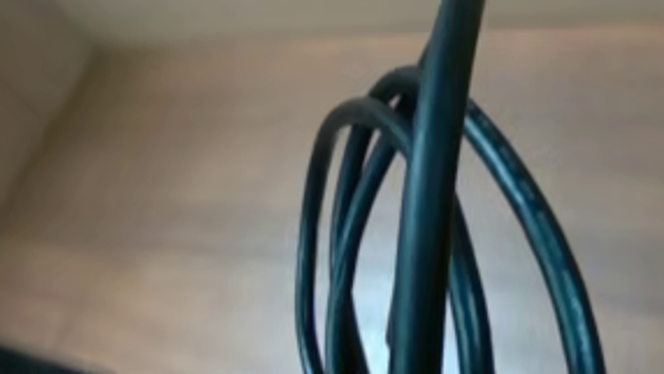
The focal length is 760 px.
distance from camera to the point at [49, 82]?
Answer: From the viewpoint of this photo, the point at [49, 82] is 39.5 in away.
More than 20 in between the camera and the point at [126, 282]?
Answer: yes
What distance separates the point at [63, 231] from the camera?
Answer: Along the camera's viewing axis, the point at [63, 231] is 34.0 in out.
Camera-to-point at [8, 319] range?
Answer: The distance between the lens and the point at [8, 319] is 32.8 in.
